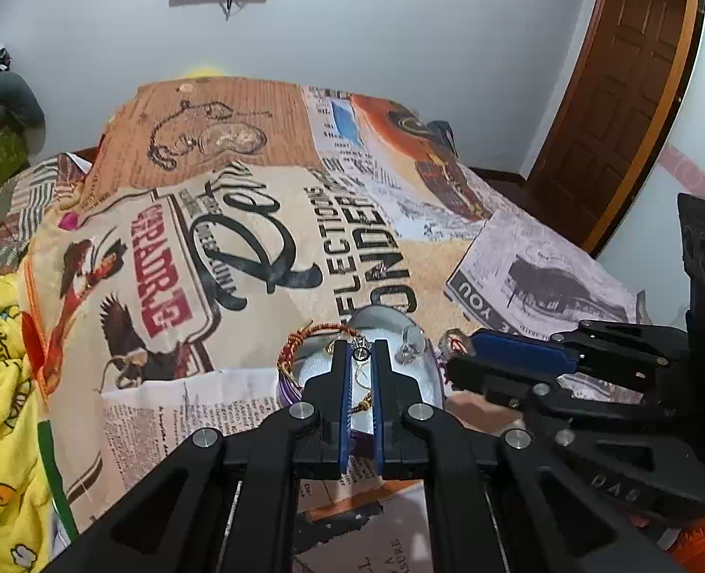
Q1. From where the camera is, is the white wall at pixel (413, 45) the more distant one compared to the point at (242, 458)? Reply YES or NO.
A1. YES

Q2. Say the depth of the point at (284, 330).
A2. It's about 22.3 cm away.

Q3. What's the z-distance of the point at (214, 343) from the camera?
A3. 19.9 cm, roughly.

